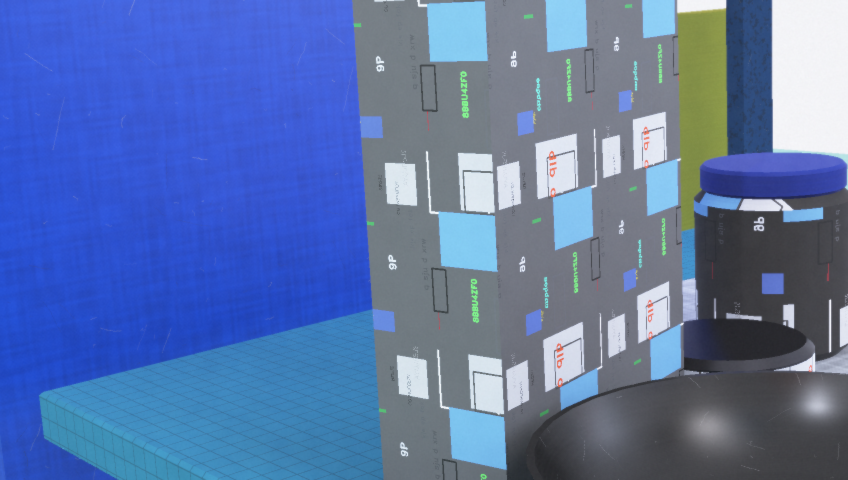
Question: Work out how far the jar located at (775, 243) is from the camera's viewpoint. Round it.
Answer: 0.70 meters

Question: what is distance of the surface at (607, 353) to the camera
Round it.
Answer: 0.56 meters

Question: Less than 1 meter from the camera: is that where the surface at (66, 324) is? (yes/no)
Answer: yes

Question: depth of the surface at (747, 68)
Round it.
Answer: 2.71 meters

